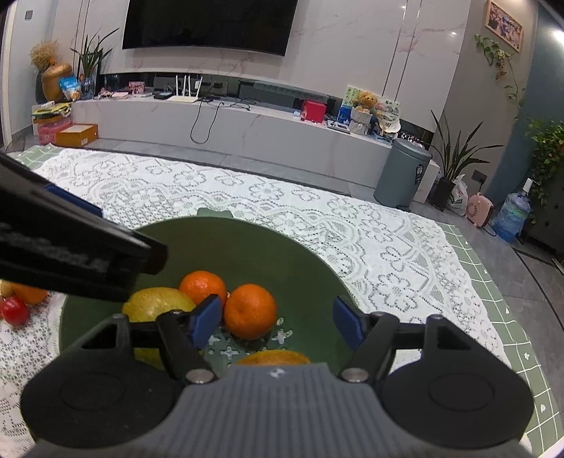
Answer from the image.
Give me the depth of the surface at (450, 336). around 7 centimetres
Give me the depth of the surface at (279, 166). around 166 centimetres
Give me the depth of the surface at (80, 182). around 38 centimetres
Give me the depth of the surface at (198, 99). around 155 centimetres
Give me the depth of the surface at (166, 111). around 149 centimetres
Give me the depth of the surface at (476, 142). around 159 centimetres
